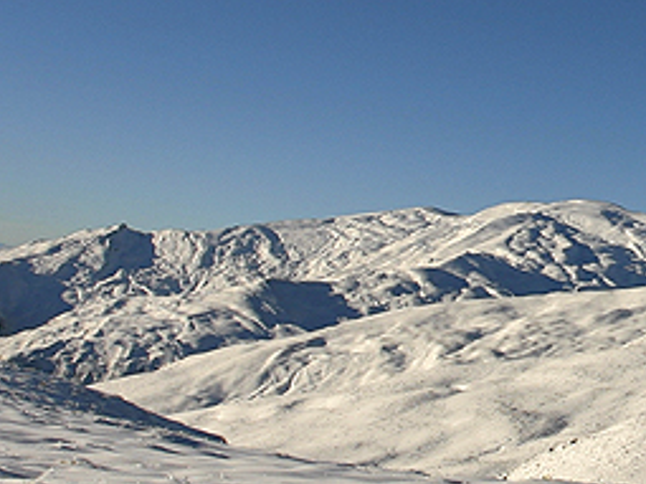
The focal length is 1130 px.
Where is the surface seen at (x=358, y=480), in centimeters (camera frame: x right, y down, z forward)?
(26, 162, 756)

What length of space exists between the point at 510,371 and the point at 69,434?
24.3m

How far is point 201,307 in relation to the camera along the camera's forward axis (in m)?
74.8

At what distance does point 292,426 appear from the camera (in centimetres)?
3097

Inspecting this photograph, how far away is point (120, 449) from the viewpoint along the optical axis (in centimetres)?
863

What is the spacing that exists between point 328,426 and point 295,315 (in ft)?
164

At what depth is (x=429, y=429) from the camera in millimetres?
27672

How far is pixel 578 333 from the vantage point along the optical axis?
41696mm

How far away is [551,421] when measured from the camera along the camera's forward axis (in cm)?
2594

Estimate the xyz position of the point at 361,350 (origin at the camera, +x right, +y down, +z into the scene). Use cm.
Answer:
(165, 440, 4468)

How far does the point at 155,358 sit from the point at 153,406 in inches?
948

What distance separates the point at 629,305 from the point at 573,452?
86.9 feet

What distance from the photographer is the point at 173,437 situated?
10961 millimetres

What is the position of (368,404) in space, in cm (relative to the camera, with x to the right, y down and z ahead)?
(136, 454, 3105)

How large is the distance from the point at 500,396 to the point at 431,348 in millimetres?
14425

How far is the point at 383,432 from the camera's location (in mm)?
28107

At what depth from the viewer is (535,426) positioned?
2568 cm
